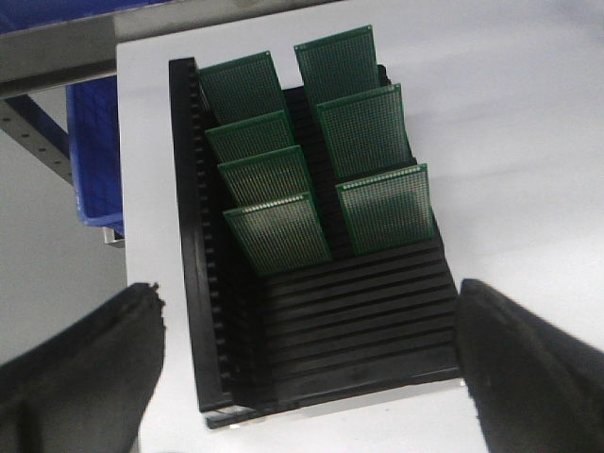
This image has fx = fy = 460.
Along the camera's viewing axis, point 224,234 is 32.1 cm out.
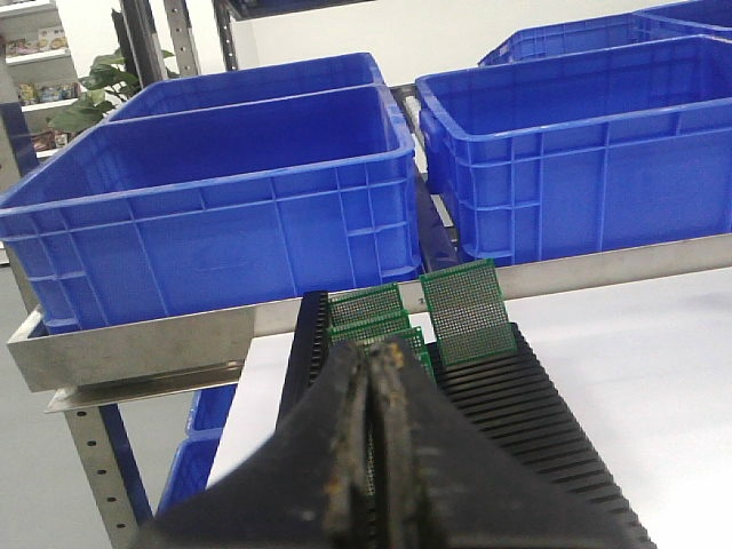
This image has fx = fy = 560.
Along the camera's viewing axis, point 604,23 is 169.2 cm out.
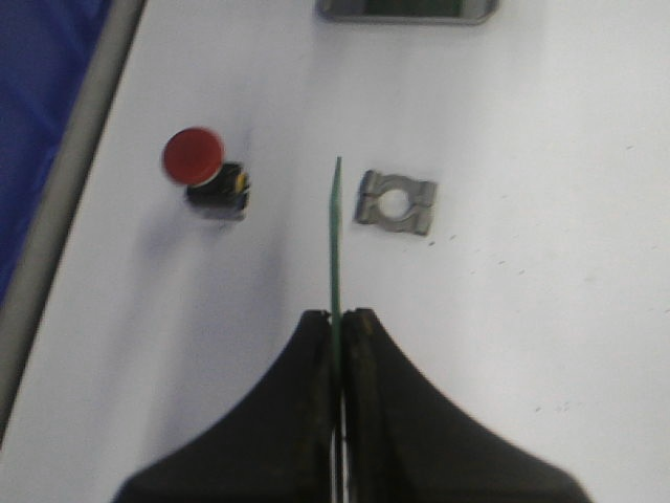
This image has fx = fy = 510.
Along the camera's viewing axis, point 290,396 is 7.7 cm out.
